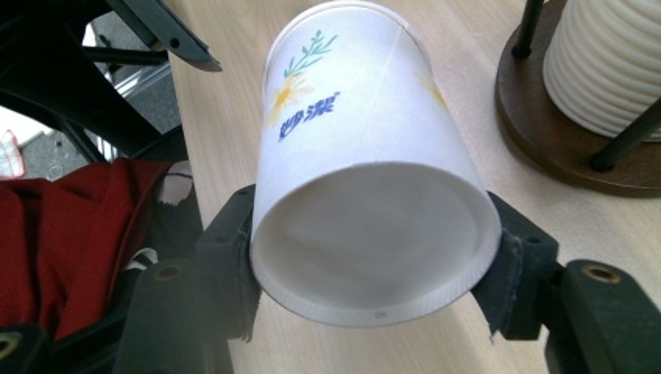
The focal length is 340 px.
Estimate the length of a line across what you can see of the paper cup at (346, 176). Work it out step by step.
Physical span ≈ 8.3 cm
Edges: (282, 32), (409, 318)
Span in pixels = √((409 − 282)² + (318 − 32)²) = 313 px
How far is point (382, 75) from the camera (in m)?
0.069
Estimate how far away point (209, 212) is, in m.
0.206
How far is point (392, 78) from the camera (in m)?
0.070
